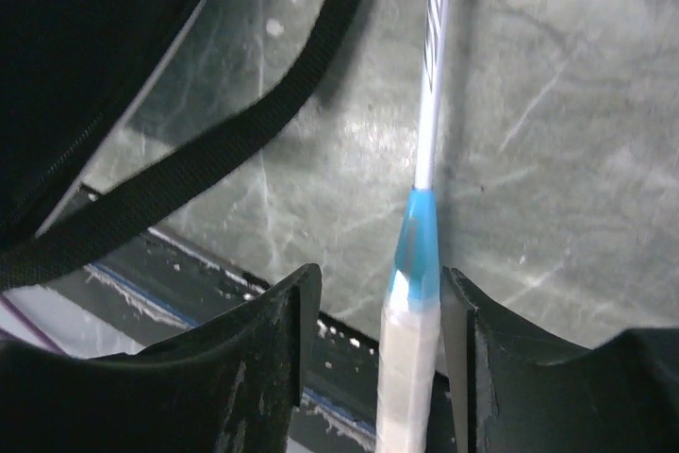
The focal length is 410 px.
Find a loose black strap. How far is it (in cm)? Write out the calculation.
Pixel: (225, 160)
Opposite edges: (17, 286), (342, 37)
Apparent size = sqrt((342 - 17)^2 + (286 - 37)^2) = 409 px
Real size: about 14.7 cm
Depth = focal length * real size / apparent size = 410 * 14.7 / 409 = 14.7 cm
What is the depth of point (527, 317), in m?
0.18
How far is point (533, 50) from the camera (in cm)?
13.5
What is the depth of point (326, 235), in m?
0.20
